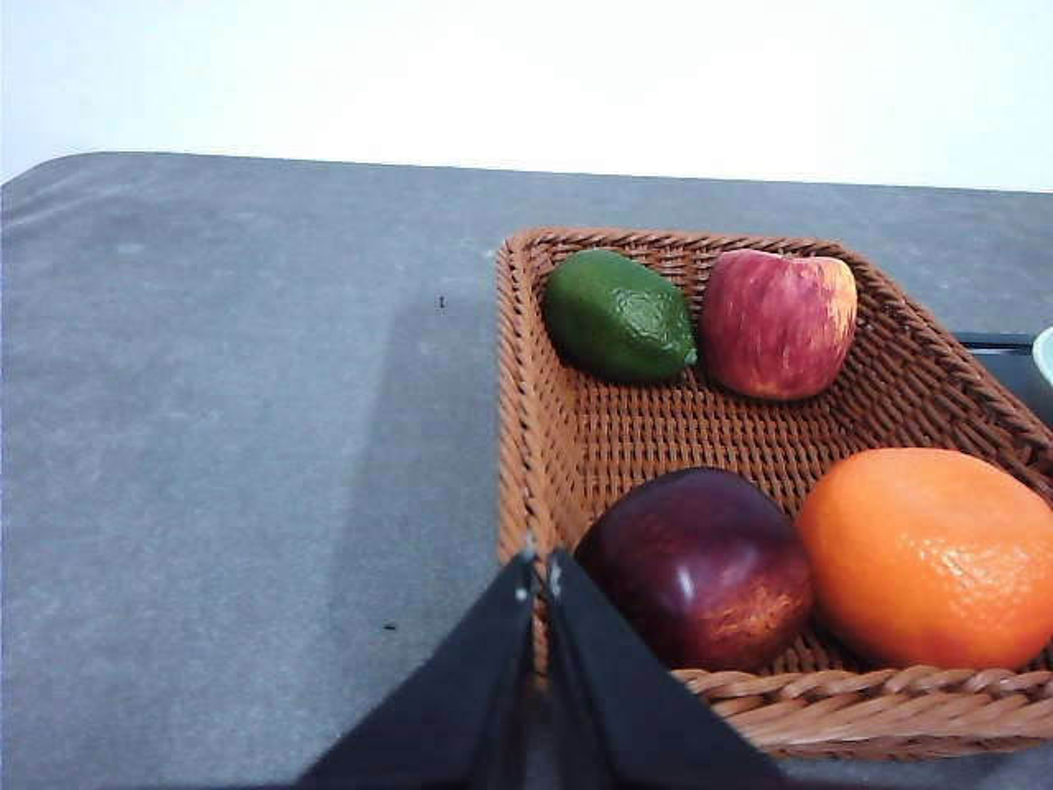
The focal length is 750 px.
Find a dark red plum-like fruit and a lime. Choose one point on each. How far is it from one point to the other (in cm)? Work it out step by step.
Dark red plum-like fruit: at (703, 565), depth ≈ 19.7 cm
Lime: at (617, 313), depth ≈ 34.8 cm
Gap across the image ≈ 8.3 cm
Depth gap = 34.8 - 19.7 = 15.1 cm
Total distance = √(gap across the image² + depth gap²) = √(8.3² + 15.1²) = 17.2 cm
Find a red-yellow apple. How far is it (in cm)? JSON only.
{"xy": [777, 323], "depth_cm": 33.0}
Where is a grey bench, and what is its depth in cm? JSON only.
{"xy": [231, 445], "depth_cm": 33.3}
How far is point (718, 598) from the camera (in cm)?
19.4
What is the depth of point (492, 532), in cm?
29.8
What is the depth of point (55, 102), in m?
0.643
